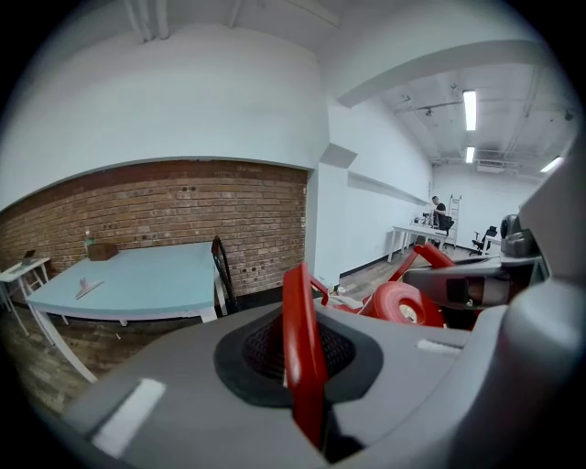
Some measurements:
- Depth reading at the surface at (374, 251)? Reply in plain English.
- It's 222.0 cm away.
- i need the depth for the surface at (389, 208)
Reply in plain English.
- Roughly 226.0 cm from the viewpoint.
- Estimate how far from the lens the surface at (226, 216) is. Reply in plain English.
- Around 102.4 cm.
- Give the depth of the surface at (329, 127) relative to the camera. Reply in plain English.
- It's 96.1 cm away.
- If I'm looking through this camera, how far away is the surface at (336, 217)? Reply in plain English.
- About 134.5 cm from the camera.
